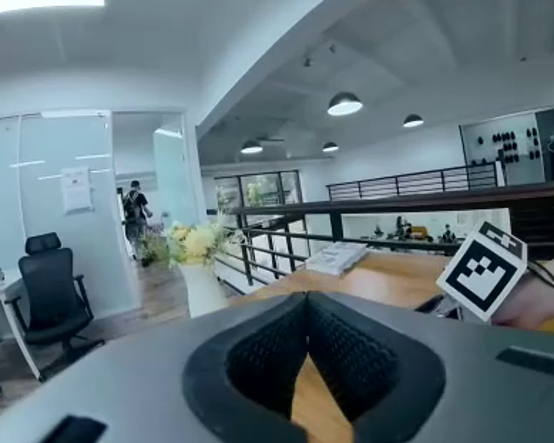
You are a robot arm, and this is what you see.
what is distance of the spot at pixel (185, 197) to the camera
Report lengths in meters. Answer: 2.816 meters.
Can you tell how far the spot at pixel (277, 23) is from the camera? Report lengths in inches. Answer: 46.0 inches.
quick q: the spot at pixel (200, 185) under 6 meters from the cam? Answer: Yes.
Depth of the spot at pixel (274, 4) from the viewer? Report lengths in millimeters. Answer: 1150 millimeters.
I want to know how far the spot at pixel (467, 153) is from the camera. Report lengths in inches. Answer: 205.2 inches.
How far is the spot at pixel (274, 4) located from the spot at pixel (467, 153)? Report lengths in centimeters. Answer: 751.5 centimeters.
